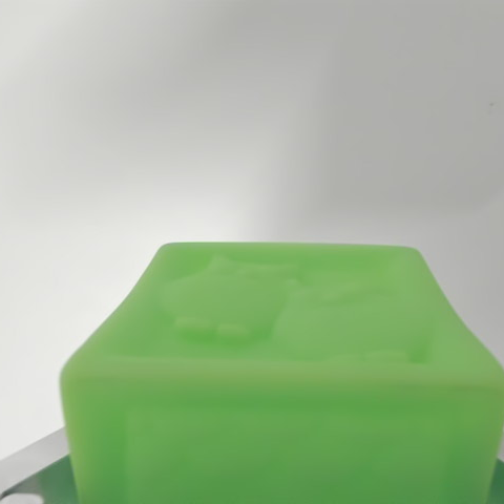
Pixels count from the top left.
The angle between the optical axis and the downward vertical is 18°.
